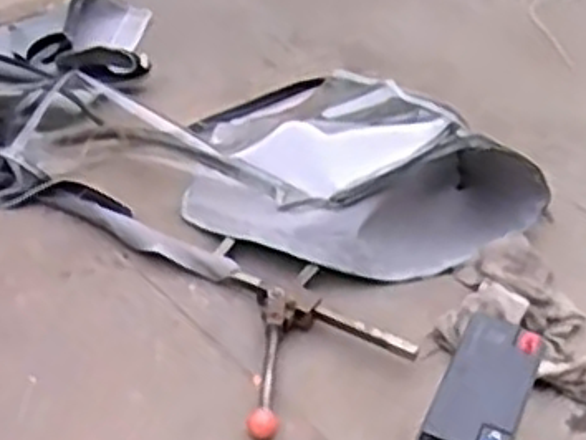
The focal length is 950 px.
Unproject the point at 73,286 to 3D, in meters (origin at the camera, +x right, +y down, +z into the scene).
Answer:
(-0.271, 0.083, 1.157)

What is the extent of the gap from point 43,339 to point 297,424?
30.9 cm

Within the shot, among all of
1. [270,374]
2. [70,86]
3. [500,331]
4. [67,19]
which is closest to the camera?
[500,331]

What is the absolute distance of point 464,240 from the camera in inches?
49.93

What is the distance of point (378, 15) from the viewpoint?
185.6 centimetres

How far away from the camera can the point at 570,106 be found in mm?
1604

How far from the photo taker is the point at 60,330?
1.091m

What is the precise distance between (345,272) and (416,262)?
96mm

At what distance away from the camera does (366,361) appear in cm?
112.2

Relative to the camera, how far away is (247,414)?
1.004 meters

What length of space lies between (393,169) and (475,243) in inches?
6.00

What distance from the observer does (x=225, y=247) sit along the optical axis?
121.9 centimetres

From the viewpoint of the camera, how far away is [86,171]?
1.336 m

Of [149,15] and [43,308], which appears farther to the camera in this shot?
[149,15]

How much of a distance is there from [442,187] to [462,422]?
0.539m

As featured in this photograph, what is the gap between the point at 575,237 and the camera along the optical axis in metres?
1.336

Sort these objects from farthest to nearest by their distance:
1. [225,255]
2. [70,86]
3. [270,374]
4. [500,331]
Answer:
1. [70,86]
2. [225,255]
3. [270,374]
4. [500,331]

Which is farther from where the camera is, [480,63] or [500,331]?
[480,63]

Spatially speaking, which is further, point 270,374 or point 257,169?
point 257,169

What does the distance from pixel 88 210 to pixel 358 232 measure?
35.6 cm

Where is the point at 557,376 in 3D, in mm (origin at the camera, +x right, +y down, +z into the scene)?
(301, 179, 1098)

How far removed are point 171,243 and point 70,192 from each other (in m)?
0.177

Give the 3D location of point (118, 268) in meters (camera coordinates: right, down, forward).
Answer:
(-0.220, 0.061, 1.186)
